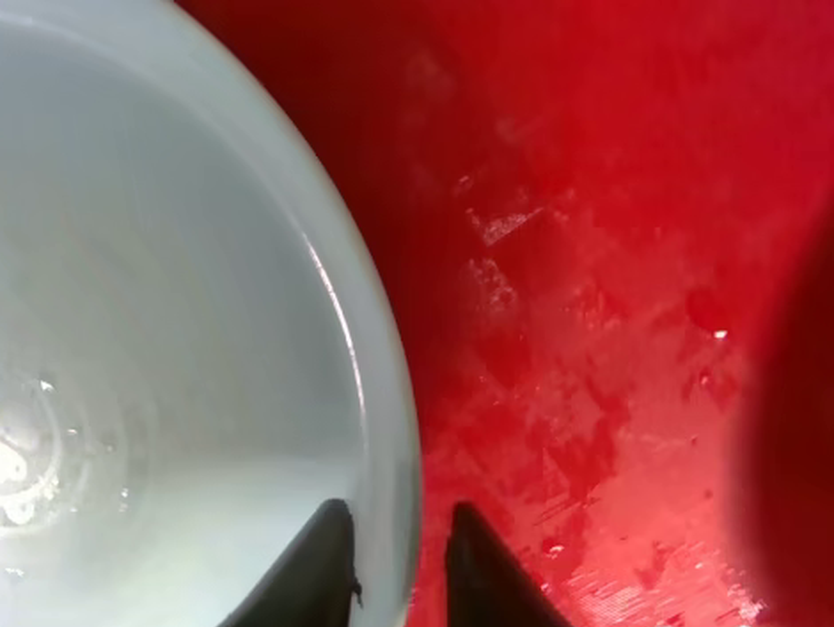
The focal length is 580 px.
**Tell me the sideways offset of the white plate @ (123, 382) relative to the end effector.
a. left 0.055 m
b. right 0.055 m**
a. left 0.055 m

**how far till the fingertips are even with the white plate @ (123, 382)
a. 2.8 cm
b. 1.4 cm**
a. 2.8 cm

